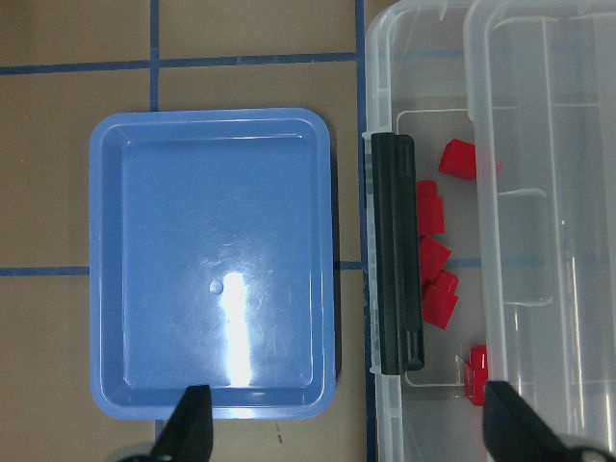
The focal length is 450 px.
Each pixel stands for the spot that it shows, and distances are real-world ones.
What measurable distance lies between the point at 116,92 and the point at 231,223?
7.99 inches

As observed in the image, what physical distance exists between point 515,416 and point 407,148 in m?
0.242

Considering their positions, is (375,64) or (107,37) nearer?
(375,64)

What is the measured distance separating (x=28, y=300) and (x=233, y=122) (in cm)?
32.1

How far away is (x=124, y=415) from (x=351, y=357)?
25.7cm

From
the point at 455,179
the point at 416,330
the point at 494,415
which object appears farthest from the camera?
the point at 455,179

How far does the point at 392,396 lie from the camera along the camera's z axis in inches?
13.13

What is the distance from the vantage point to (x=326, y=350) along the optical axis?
0.488 m

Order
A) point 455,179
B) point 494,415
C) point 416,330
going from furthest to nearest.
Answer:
point 455,179 > point 416,330 > point 494,415

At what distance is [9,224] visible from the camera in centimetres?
52.8

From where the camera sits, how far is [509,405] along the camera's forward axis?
0.125 m

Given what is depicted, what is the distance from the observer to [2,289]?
529 millimetres

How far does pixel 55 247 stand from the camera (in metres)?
0.526

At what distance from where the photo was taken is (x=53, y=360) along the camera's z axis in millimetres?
528

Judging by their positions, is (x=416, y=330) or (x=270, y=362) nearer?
(x=416, y=330)

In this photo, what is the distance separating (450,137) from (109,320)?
433 mm

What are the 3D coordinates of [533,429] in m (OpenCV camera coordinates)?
(0.055, 0.050, 0.113)

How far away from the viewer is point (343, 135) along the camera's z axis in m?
0.513

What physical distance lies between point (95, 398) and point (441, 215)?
1.388 feet

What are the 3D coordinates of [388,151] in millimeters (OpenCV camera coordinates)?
(54, -59, 335)

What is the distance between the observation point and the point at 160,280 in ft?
1.701

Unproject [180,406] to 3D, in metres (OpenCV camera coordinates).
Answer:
(-0.038, 0.050, 0.126)

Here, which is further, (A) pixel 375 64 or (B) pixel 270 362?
(B) pixel 270 362
